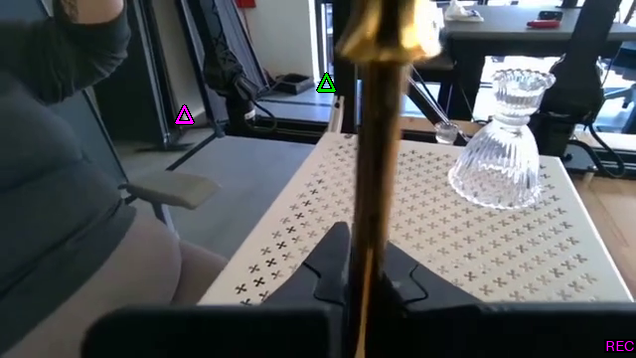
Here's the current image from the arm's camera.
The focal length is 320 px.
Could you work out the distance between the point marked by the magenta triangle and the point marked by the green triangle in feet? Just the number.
5.0
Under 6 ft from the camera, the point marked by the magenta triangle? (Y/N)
N
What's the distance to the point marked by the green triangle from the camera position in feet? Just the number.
11.6
